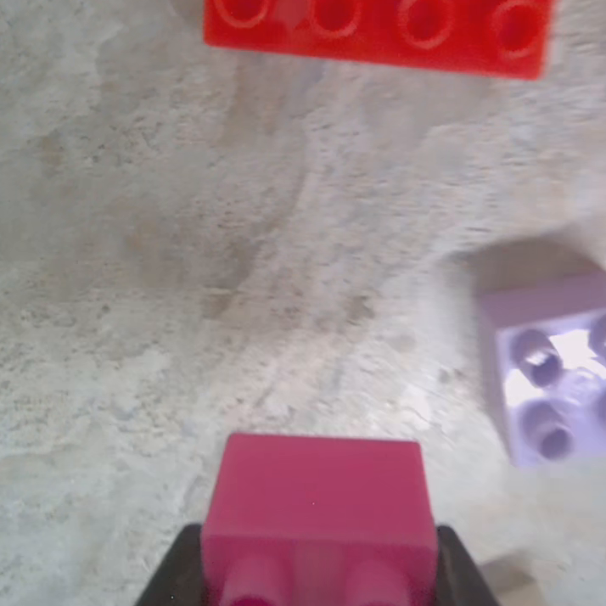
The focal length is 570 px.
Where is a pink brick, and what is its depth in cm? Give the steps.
Location: (321, 530)
Endpoints: (204, 571), (434, 571)
Size in the image = 434 - 204 = 230 px
True size ≈ 3.1 cm
Distance = focal length * true size / size in the image = 570 * 3.1 / 230 = 7.7 cm
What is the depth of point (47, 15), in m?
0.121
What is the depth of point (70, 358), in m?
0.139
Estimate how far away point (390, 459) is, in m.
0.088
